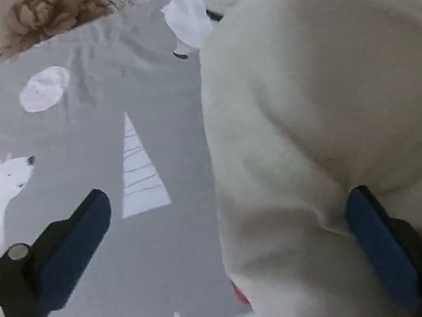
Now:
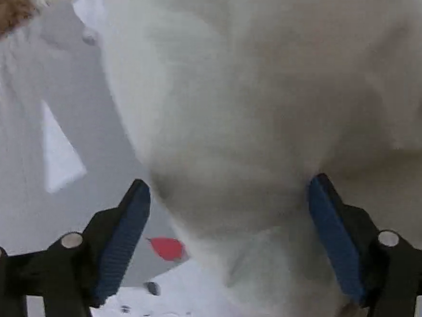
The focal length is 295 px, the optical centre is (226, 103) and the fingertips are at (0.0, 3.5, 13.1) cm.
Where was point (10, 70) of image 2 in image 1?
[84, 67]
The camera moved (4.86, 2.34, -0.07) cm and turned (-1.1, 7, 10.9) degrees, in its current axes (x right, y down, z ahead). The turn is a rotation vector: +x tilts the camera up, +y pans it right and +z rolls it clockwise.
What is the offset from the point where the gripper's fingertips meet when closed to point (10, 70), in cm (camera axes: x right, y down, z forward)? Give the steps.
Match in image 1: (84, 67)
Lens distortion: too large to triangulate
Depth: about 24.0 cm
Right of the camera: about -22.0 cm
Down from the camera: about -3.4 cm
From the fingertips = (right, down, depth) - fingertips = (-22.0, -3.4, 24.0) - (0.0, 3.5, 13.1) = (-22.0, -6.9, 10.9) cm
If I closed now, would that point be between the fingertips? no
